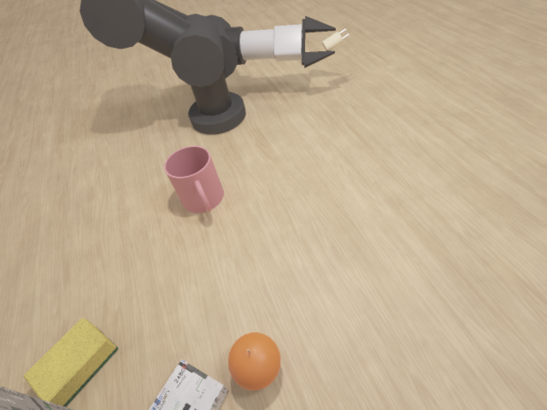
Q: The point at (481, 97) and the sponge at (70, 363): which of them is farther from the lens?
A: the point at (481, 97)
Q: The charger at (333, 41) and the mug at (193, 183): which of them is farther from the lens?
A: the charger
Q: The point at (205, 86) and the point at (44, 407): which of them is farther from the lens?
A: the point at (205, 86)
